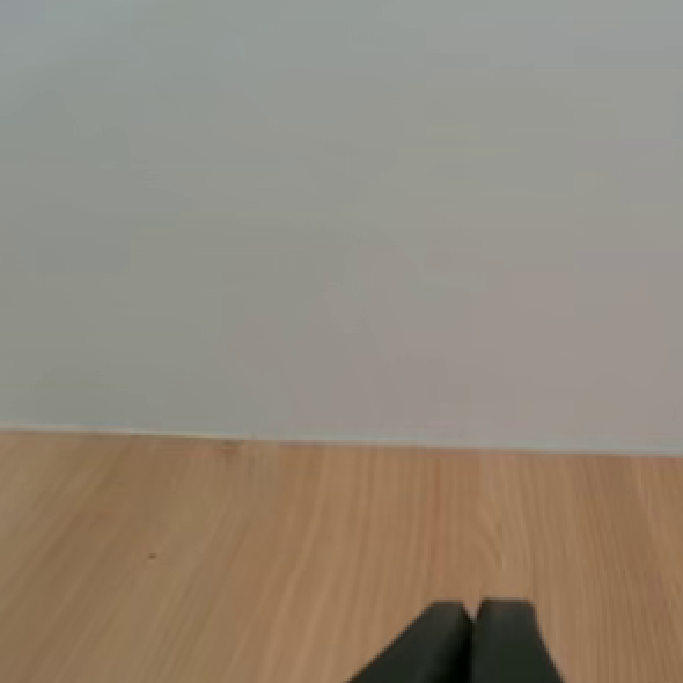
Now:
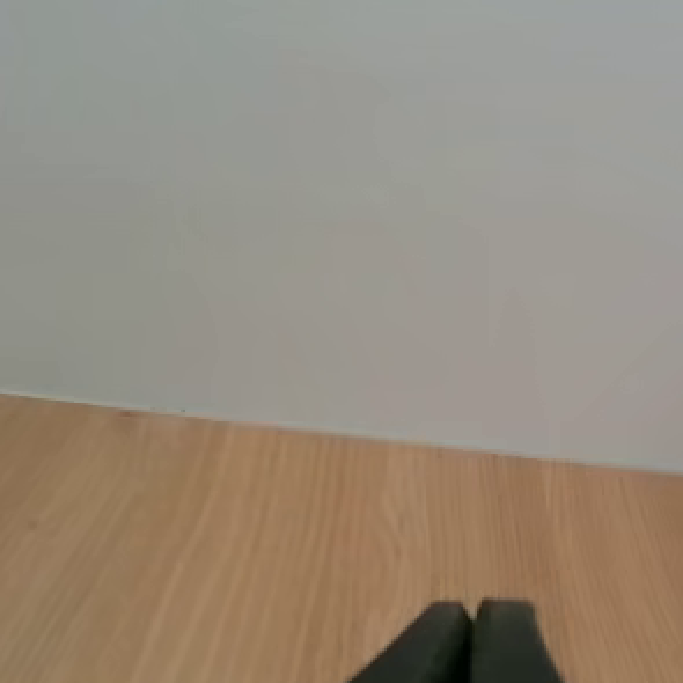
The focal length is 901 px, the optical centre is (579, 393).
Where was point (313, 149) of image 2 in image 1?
[383, 169]
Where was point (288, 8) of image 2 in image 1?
[347, 35]
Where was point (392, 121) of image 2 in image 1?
[456, 134]
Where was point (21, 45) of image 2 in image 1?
[104, 100]
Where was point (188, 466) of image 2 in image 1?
[291, 489]
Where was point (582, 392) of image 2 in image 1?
[667, 385]
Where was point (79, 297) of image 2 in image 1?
[176, 335]
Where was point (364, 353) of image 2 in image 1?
[449, 364]
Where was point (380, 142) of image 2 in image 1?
[447, 156]
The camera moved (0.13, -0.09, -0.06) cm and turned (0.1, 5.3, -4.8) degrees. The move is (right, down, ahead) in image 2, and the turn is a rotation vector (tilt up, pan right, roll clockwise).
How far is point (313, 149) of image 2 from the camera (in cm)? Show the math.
In image 1: (383, 169)
Lens distortion: small
Corrected for the turn = (383, 169) rotated by (-0.1, -5.3, 4.8) degrees = (314, 146)
Shift in y = 146 - 149 = -3 px, too small to triangulate
Depth by eye: about 40.9 cm
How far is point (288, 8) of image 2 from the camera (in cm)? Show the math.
In image 1: (347, 35)
Lens distortion: small
Corrected for the turn = (347, 35) rotated by (-0.1, -5.3, 4.8) degrees = (288, 5)
Shift in y = 5 - 8 = -3 px, too small to triangulate
Depth by eye: about 37.9 cm
